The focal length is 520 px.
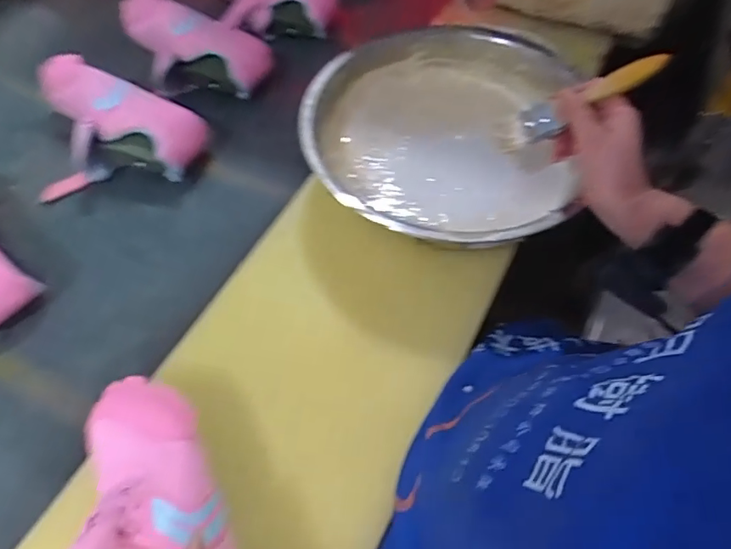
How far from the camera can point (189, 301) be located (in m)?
0.623

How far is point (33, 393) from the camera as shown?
22.32 inches

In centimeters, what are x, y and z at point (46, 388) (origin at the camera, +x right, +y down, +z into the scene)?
(-34.9, 12.5, 57.1)

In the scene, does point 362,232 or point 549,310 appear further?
point 549,310

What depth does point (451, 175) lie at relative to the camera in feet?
2.078

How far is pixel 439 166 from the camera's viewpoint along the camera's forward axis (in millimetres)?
643

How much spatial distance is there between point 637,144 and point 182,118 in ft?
1.874

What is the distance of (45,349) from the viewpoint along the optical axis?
0.597m

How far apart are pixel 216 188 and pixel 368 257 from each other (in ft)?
0.916

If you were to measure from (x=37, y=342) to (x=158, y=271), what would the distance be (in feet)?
0.505

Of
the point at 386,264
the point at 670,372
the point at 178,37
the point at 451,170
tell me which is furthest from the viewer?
the point at 178,37

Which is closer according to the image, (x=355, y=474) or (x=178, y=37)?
(x=355, y=474)

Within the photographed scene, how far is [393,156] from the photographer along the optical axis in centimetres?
63.7

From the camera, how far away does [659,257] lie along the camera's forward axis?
0.473 metres

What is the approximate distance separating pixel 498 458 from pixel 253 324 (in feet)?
1.028

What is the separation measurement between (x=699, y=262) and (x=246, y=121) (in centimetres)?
60.2

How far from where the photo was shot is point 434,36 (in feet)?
2.252

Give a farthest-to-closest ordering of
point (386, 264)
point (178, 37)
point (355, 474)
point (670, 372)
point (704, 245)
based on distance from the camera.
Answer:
1. point (178, 37)
2. point (386, 264)
3. point (355, 474)
4. point (704, 245)
5. point (670, 372)

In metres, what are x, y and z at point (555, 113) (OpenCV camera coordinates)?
(0.180, -0.152, 0.494)

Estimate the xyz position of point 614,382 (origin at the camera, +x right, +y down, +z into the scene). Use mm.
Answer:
(146, 63, 307)

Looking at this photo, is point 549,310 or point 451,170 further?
point 549,310

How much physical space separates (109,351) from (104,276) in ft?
0.363

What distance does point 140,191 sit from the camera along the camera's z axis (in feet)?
2.353
